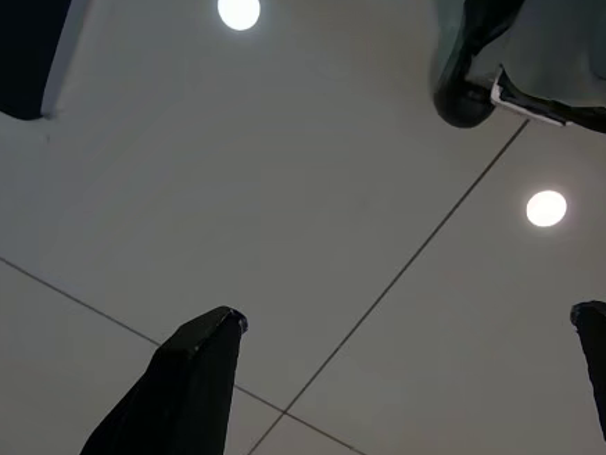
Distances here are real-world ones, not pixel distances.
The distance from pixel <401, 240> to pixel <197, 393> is 0.570 metres.
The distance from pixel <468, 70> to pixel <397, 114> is 0.088 metres.
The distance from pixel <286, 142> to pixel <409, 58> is 0.155 metres.
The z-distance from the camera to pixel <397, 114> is 0.574 metres.
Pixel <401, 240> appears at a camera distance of 0.638 metres.
